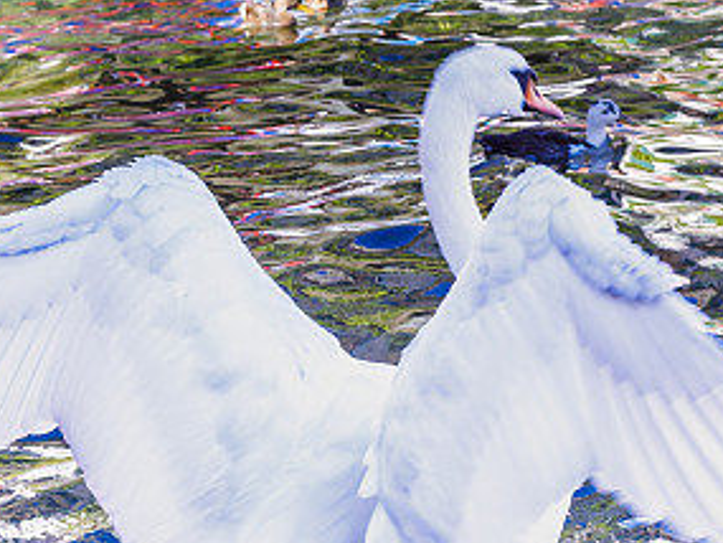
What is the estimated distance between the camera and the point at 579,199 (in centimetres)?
311

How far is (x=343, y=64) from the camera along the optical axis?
1035cm

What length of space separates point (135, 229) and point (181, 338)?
268 millimetres

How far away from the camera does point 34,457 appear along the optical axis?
5.53m

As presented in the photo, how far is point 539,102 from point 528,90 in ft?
0.23

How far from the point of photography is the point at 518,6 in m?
11.8

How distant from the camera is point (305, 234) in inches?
283

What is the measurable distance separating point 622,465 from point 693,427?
16 cm

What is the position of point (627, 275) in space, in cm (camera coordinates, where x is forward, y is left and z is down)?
(306, -51, 1)

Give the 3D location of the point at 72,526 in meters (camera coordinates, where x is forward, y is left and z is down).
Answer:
(4.96, 0.88, 0.78)

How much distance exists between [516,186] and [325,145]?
5.56 metres

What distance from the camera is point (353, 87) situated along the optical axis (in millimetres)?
9788

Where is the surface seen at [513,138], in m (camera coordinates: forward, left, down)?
(8.11, -0.77, -0.67)

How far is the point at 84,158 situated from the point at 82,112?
1.09m

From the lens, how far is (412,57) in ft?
34.1

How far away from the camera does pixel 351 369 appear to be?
3.81 m

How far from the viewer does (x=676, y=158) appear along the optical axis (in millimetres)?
8165
